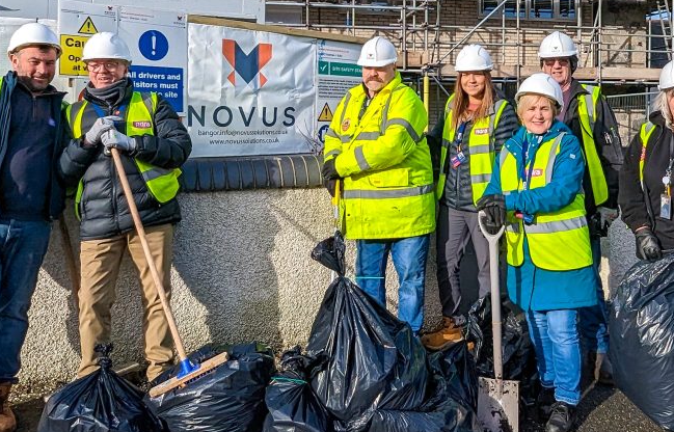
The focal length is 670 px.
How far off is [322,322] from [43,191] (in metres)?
1.47

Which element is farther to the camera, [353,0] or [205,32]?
[353,0]

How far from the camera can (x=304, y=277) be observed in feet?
13.4

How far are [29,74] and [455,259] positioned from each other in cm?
245

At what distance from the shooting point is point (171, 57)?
15.4 feet

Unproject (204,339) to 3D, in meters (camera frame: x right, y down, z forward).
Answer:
(-0.77, 0.71, 3.86)

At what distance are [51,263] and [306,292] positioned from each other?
57.4 inches

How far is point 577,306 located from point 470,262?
0.91m

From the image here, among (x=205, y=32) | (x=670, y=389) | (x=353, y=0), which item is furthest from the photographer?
(x=353, y=0)

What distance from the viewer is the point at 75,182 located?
3.28 m

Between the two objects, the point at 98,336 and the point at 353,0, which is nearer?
the point at 98,336

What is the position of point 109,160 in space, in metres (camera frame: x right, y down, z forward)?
(-1.10, -0.27, 3.22)

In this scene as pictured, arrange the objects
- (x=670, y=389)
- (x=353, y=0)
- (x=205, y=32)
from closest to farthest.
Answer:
(x=670, y=389) → (x=205, y=32) → (x=353, y=0)

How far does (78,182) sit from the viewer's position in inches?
130

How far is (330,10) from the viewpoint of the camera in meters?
13.6

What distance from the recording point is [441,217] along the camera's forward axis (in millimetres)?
3986

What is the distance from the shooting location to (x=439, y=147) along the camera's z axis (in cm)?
392

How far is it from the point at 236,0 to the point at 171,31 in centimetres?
267

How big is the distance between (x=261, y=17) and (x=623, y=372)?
5.52 metres

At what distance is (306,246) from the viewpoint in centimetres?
406

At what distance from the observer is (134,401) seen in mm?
2638

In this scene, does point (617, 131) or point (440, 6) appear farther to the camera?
point (440, 6)

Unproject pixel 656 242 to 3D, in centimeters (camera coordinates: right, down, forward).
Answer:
(154, 13, 325)
